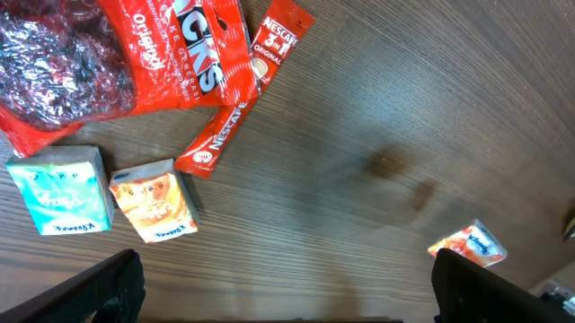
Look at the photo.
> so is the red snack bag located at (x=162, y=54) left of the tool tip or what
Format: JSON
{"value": true}
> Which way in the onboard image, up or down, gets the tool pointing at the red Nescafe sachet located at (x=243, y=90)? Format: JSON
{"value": "up"}
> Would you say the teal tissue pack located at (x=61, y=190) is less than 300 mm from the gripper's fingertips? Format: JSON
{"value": true}
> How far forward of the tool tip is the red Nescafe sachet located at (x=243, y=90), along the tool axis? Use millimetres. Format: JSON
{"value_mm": 142}
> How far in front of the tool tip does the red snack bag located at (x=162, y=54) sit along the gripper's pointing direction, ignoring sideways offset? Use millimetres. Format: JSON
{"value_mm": 104}
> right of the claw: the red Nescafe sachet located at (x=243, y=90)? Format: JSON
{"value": false}
